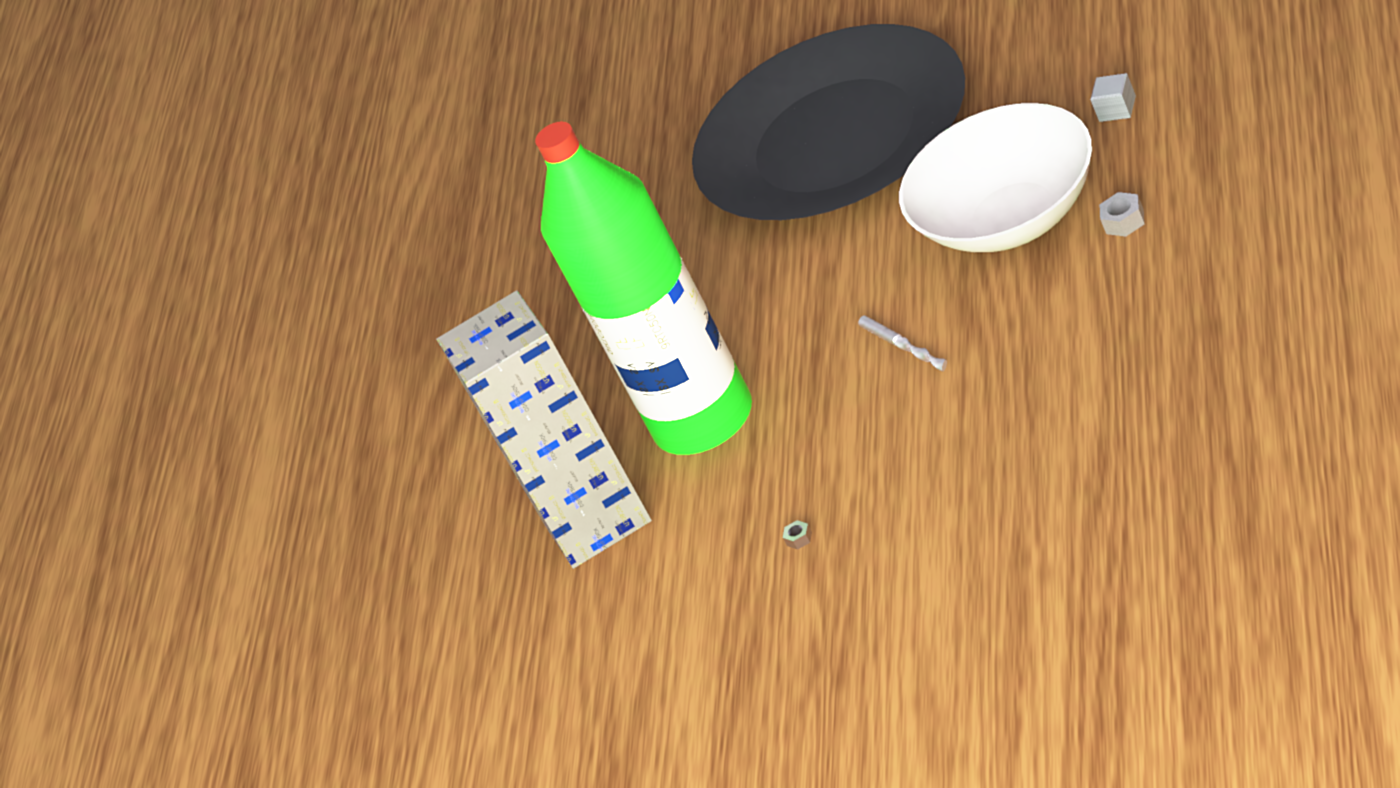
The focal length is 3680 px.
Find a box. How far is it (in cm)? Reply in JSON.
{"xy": [544, 428], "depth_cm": 285.7}
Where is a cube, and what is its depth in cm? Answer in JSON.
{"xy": [1113, 97], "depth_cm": 307.0}
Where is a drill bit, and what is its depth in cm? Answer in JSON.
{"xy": [900, 342], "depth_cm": 297.7}
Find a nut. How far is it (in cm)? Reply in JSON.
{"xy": [797, 530], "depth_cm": 286.6}
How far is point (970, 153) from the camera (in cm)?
308.6
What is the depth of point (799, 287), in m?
3.087
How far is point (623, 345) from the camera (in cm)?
291.1
